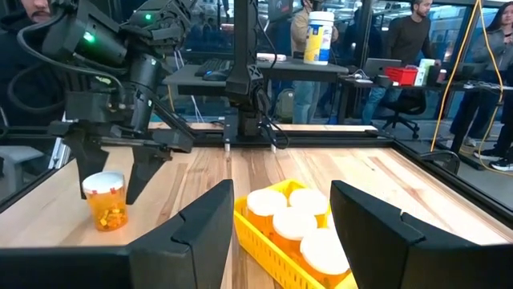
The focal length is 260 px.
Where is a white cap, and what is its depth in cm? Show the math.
Pixel: (266, 200)
Endpoints: (247, 202), (286, 202)
Span in the image = 286 - 247 = 39 px
Physical span ~ 4.5 cm
Depth = focal length * physical span / span in the image = 260 * 4.5 / 39 = 30.0 cm
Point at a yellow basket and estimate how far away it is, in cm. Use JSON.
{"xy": [282, 268], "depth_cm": 25.0}
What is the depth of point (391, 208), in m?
0.077
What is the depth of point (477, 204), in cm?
42.9
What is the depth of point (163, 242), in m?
0.059
